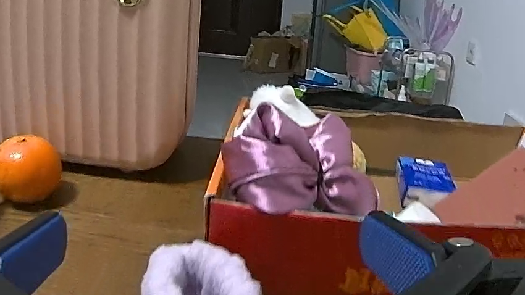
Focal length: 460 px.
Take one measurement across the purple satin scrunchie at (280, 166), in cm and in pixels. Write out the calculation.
True size ≈ 8.4 cm
Edges: (222, 157), (352, 161)
Size in the image = √((352 − 222)² + (161 − 157)²) = 130 px
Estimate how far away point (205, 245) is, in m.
0.250
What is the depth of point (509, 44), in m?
1.350
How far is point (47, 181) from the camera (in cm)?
37.2
